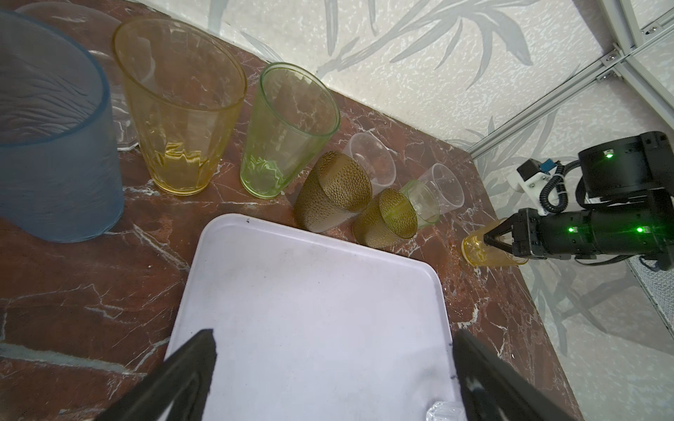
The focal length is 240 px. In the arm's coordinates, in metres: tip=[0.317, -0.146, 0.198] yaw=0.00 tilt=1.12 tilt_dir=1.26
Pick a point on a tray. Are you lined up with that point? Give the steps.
Tray: pixel (324, 313)
Spot straight below the gripper: (233, 357)
Error right in the picture ≈ 0.098 m
Error up in the picture ≈ 0.046 m
Picture right, in the arm's axes = (cos(yaw), sin(yaw)) = (cos(0.00), sin(0.00)) = (1.000, 0.000)
Picture up, in the arm's axes = (-sin(yaw), cos(yaw)) = (0.000, 1.000)
Move = error right × picture right + error up × picture up = 0.098 × (1.000, 0.000) + 0.046 × (0.000, 1.000) = (0.098, 0.046) m
New position = tip + move = (0.317, -0.146) + (0.098, 0.046) = (0.415, -0.100) m
Length of the move = √(0.098² + 0.046²) = 0.108 m
Lined up (within 0.02 m)? 0.108 ≥ 0.02, so no
